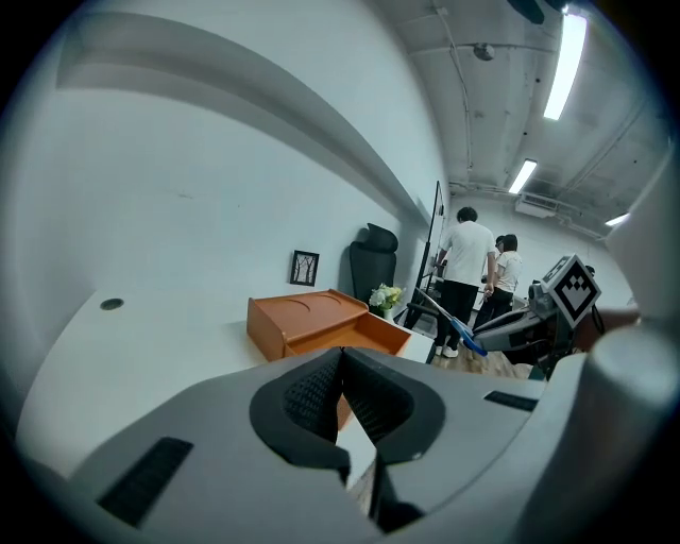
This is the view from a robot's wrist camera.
- Give me the depth of the point at (x=469, y=158). In millimeters, please. Reply in plain English.
- The depth is 2232 millimetres.
- what is distance of the point at (x=373, y=234) to the camera
In millimeters, please. Reply in plain English.
- 1061 millimetres or so.
- Check which of the point at (x=379, y=309) and the point at (x=269, y=325) is farther from the camera. Reply in plain English.
- The point at (x=379, y=309), by depth.
- ok so the point at (x=278, y=344) and the point at (x=204, y=287), which one is further away from the camera in this shot
Reply in plain English.
- The point at (x=204, y=287), it's more distant.
- Tell me the distance from the viewpoint to the point at (x=410, y=247). In millimeters, please. Reply in plain English.
- It's 2116 millimetres away.
